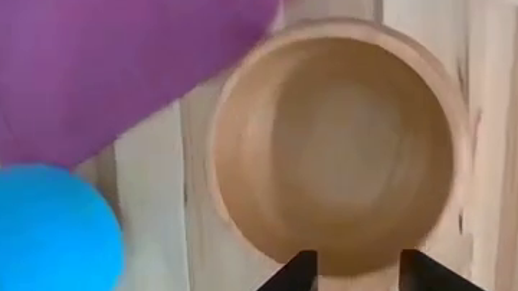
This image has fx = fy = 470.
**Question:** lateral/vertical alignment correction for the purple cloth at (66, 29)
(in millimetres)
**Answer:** left: 129, up: 49

